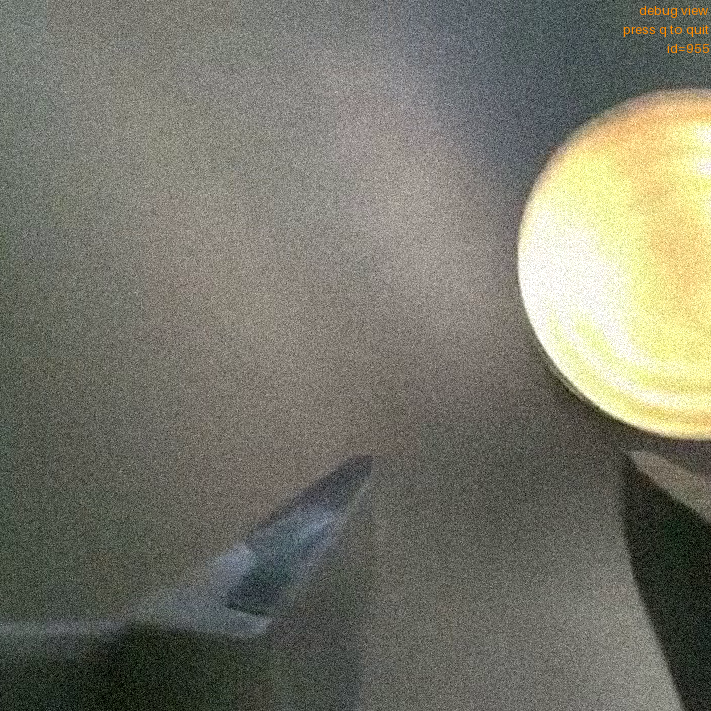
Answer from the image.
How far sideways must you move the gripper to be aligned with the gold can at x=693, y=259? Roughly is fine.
For the fingers to line up with the gold can at x=693, y=259, the hand should shift 53 millimetres to the right.

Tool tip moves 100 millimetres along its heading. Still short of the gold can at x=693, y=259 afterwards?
no

